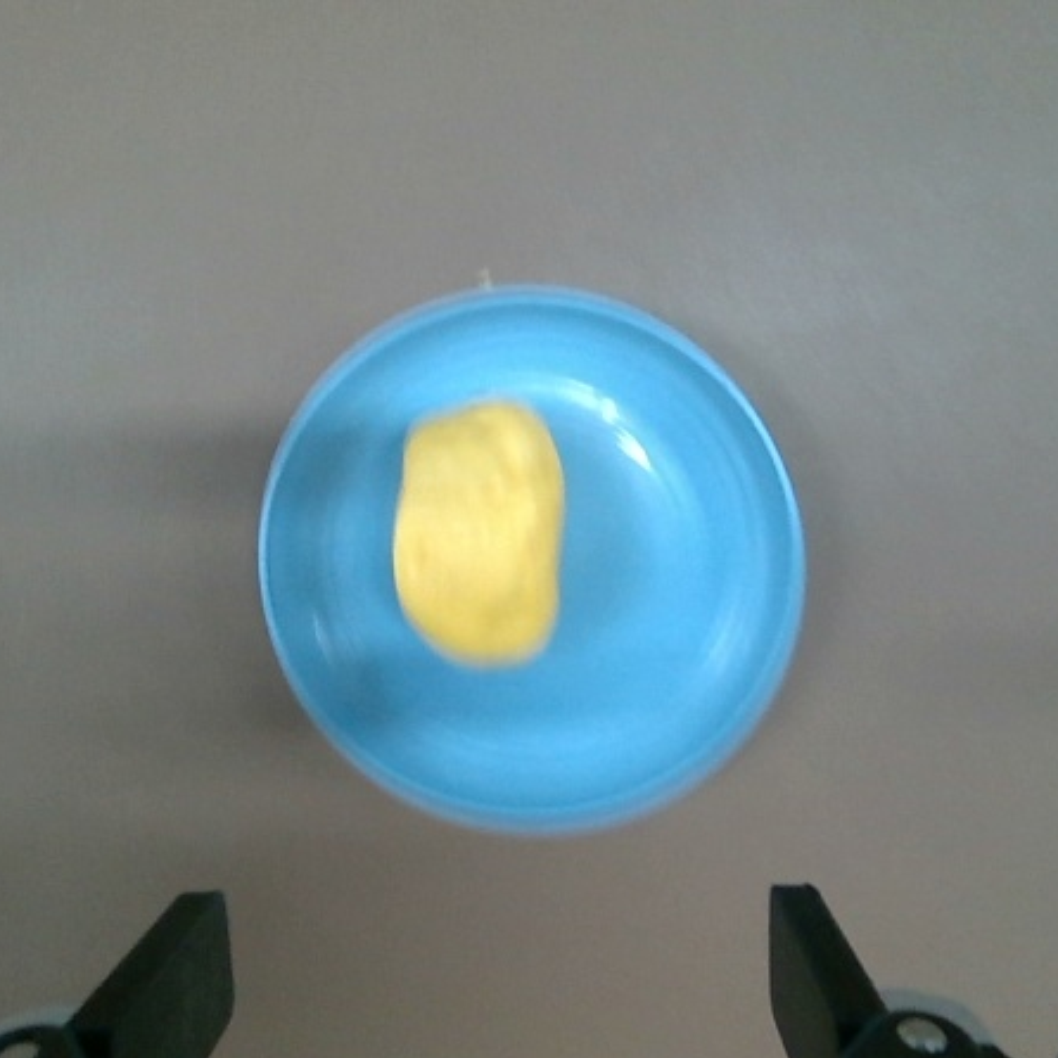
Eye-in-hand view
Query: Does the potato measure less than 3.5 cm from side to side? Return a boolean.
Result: false
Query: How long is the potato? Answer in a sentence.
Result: The longest visible dimension of the potato is 9.1 cm.
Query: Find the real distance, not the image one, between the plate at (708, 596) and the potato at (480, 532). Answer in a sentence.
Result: From the plate to the potato it is 9.2 cm.
